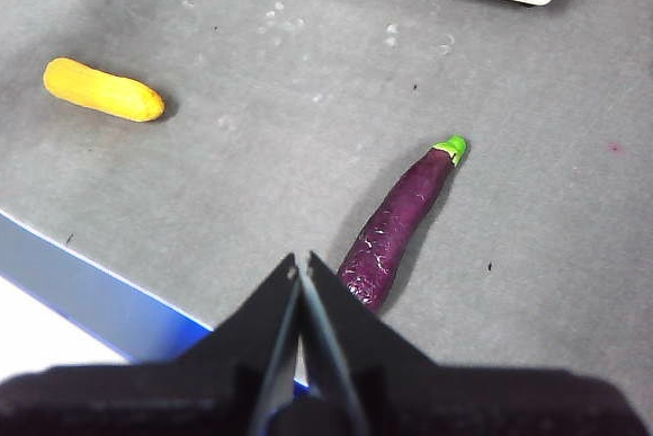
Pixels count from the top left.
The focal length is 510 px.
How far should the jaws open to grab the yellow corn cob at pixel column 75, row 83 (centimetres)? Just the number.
3.5
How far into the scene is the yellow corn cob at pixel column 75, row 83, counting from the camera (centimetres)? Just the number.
47.8
